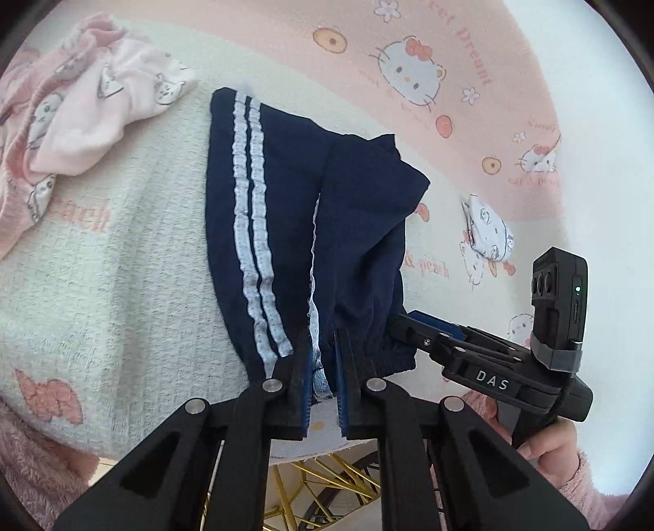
point (463, 277) depth value: 0.383 meters
distance between point (417, 405) and point (510, 399): 0.092 meters
range point (463, 277) to point (243, 349): 0.374 meters
closer one (point (240, 154), point (417, 405)): Point (417, 405)
distance camera to point (471, 107): 0.480 meters
point (208, 84) depth (from camera): 0.172 meters
